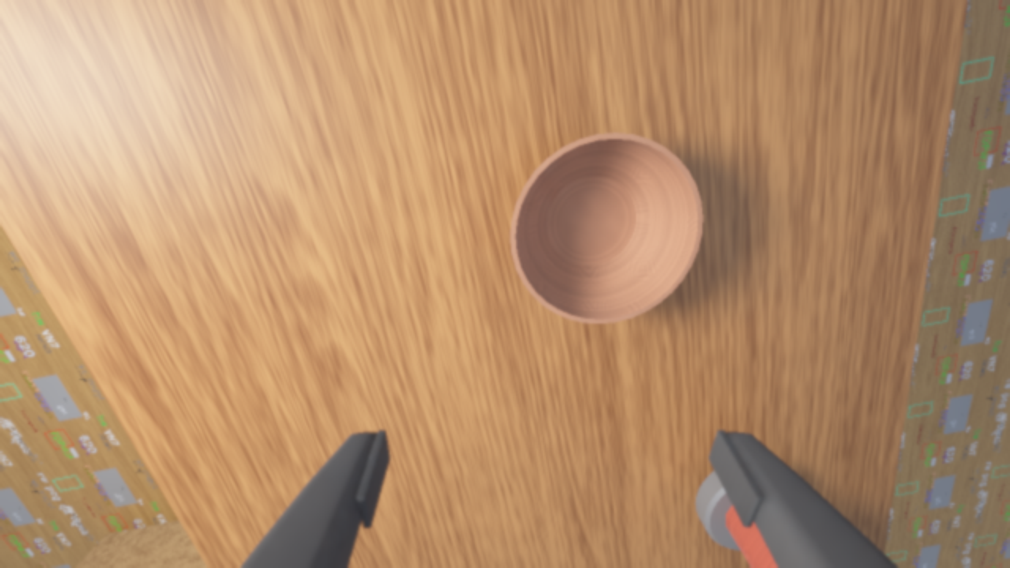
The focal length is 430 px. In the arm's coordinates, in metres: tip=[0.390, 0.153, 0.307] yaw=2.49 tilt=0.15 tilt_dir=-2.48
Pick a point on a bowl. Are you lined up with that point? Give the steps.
Bowl: at (606, 227)
Going straight down, the gripper lands at: (503, 222)
Offset right in the image: about 0.070 m
Offset up in the image: about -0.003 m
Image right, in the arm's axes = (cos(yaw), sin(yaw)) = (cos(2.49), sin(2.49)) = (-0.795, 0.606)
Image up, in the arm's axes = (-sin(yaw), cos(yaw)) = (-0.606, -0.795)
Move = offset right * image right + offset up * image up = 0.070 * (-0.795, 0.606) + (-0.003) * (-0.606, -0.795) = (-0.054, 0.045) m
New position = tip + move = (0.390, 0.153) + (-0.054, 0.045) = (0.336, 0.198) m
Length of the move = sqrt((-0.054)^2 + 0.045^2) = 0.070 m
Lined up (within 0.02 m)? 0.070 >= 0.02, so no
